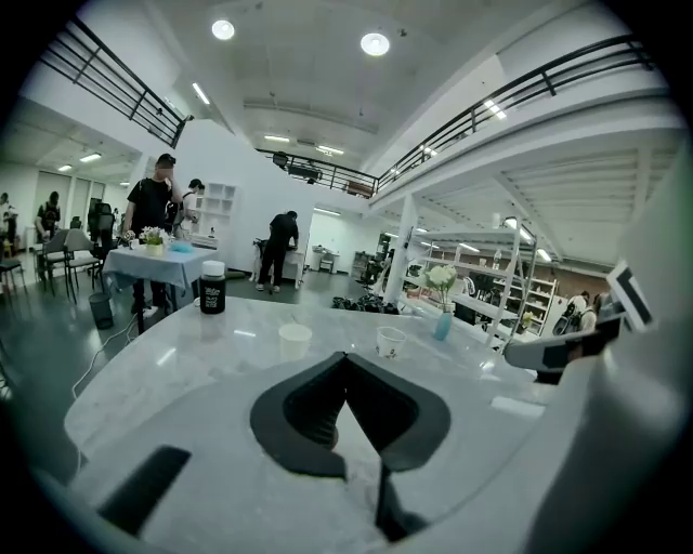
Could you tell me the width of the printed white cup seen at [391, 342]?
Probably around 6.7 centimetres.
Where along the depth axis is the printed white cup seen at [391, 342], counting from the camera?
Looks like 37.1 centimetres.
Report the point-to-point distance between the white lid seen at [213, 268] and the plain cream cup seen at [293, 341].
I get 34.7 centimetres.
